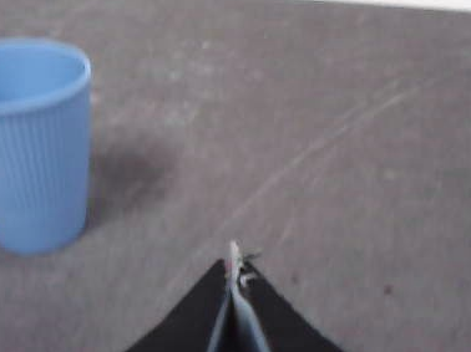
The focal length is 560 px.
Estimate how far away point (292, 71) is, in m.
0.547
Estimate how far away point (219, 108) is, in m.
0.482
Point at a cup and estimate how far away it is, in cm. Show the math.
Position in the image: (29, 87)
Endpoints: (6, 40), (6, 248)
Span in the image = 248 - 40 = 208 px
Actual span ~ 11.9 cm
Distance from the camera = focal length * actual span / span in the image = 560 * 11.9 / 208 = 32.0 cm
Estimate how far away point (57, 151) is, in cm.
29.3
